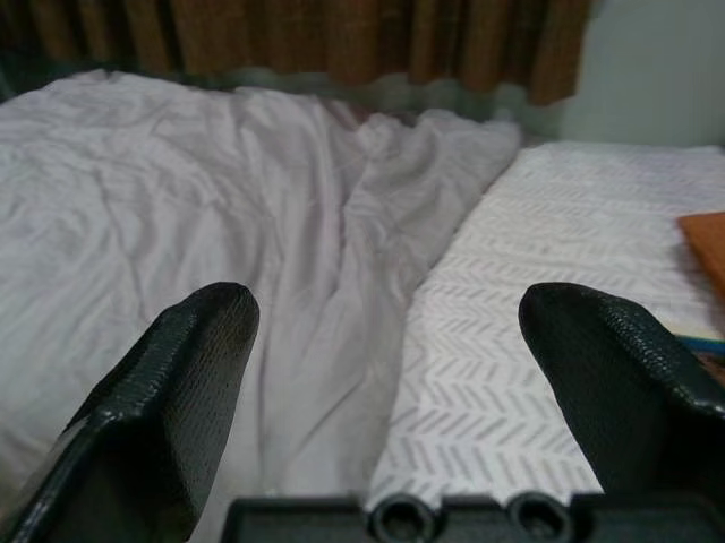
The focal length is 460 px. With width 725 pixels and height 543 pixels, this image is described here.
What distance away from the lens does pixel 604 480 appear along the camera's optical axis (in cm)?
7.8

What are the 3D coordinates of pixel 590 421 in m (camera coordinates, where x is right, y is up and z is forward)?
(0.039, -0.027, 0.079)

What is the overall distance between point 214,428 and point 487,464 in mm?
386

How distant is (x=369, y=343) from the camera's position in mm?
439

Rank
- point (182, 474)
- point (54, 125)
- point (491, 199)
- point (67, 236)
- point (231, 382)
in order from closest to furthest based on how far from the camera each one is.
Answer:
point (182, 474) → point (231, 382) → point (67, 236) → point (491, 199) → point (54, 125)

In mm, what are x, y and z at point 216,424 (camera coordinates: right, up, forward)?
(-25, -27, 78)

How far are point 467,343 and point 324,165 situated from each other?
0.478m

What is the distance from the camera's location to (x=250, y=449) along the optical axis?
407 mm

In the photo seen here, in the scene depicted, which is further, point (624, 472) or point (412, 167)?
point (412, 167)

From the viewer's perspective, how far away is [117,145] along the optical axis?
91.6 cm

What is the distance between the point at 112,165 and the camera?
851 mm

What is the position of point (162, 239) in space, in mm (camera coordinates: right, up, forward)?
(-293, 41, 664)

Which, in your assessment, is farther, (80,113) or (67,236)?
(80,113)

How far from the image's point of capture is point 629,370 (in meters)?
0.068

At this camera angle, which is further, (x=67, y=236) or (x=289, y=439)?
(x=67, y=236)

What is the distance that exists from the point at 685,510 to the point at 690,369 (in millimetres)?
22

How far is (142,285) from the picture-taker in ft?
1.885

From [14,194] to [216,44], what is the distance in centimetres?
57.5

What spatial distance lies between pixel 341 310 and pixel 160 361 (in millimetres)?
402

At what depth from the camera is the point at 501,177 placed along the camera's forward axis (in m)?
0.887

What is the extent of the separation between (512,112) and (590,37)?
20.7cm

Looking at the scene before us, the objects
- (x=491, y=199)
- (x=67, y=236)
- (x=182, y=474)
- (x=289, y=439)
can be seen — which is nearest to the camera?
(x=182, y=474)

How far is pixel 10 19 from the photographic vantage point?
119.4cm
